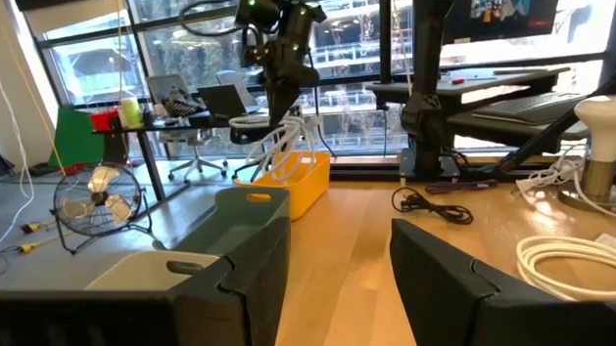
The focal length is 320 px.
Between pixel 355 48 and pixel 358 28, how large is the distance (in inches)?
7.11

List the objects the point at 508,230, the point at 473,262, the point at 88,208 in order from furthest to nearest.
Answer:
the point at 88,208
the point at 508,230
the point at 473,262

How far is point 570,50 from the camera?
2.750 meters

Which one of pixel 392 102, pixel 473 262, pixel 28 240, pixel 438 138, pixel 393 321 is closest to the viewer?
pixel 473 262

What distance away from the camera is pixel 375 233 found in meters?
0.529

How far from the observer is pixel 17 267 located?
7.083ft

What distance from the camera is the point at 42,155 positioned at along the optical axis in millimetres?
4179

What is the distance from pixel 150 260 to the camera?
392 mm

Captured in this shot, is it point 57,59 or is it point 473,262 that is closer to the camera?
point 473,262

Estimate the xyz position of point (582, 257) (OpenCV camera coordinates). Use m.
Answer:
(0.361, 0.112, 0.410)

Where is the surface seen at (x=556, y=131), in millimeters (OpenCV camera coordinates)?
(475, -79, 598)

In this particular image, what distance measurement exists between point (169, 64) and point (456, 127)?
142.41 inches

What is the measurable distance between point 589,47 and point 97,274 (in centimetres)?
418.6

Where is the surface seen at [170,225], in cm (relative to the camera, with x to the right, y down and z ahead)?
(-109.3, 41.8, 251.8)

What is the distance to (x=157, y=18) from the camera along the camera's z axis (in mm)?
3565

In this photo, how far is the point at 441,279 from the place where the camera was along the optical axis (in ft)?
0.233

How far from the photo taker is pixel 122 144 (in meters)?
3.484

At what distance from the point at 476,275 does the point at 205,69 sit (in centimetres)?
392.8

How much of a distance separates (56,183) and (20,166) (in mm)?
800

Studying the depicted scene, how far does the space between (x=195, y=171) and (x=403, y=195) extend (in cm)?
334.0

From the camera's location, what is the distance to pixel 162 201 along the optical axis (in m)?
2.982

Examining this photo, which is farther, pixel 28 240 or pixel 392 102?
pixel 28 240
